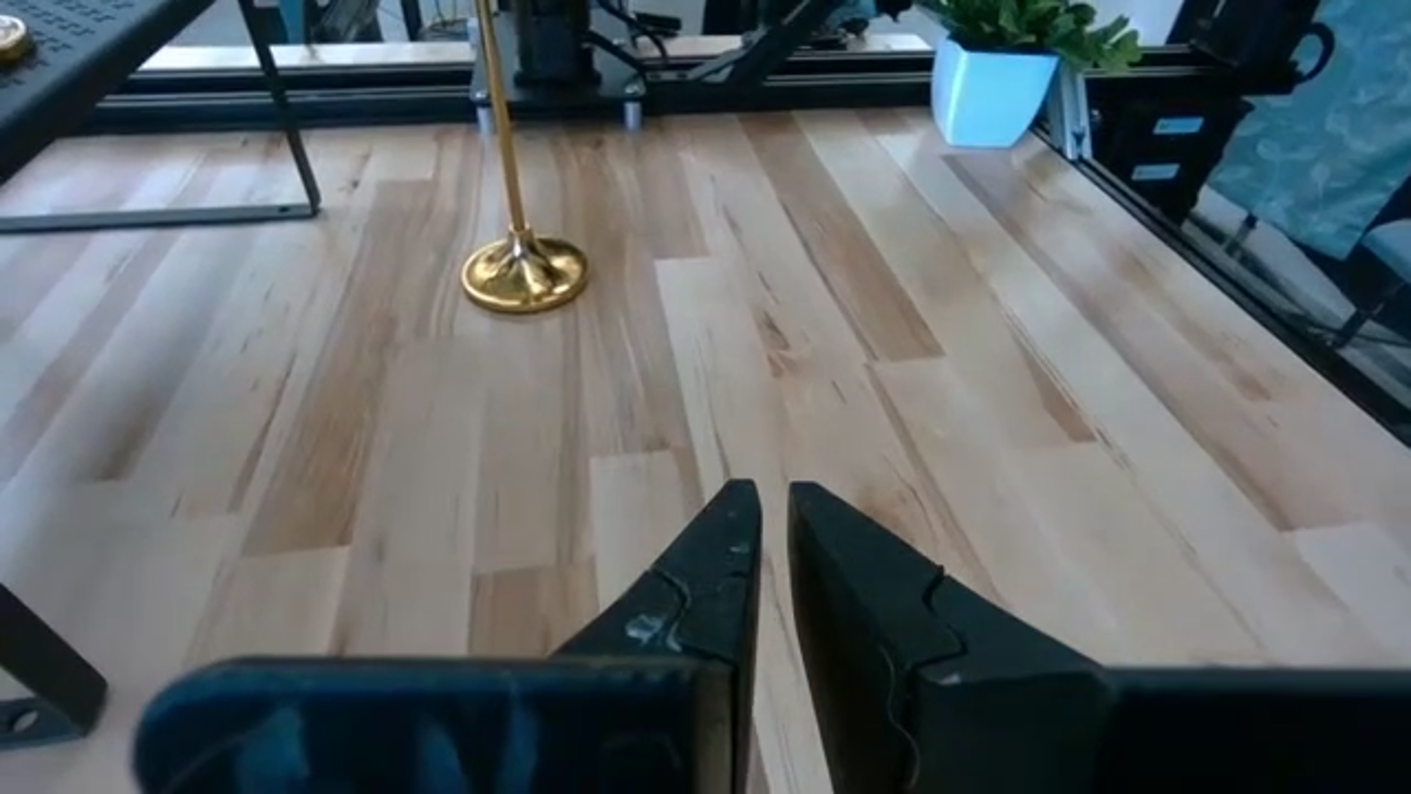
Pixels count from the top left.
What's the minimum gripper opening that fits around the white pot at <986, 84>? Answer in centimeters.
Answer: Probably around 7.2 cm.
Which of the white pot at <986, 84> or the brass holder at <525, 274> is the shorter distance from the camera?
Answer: The brass holder is the nearer one.
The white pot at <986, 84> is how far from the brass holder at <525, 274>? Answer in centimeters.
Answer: Best guess: 33.8 cm.
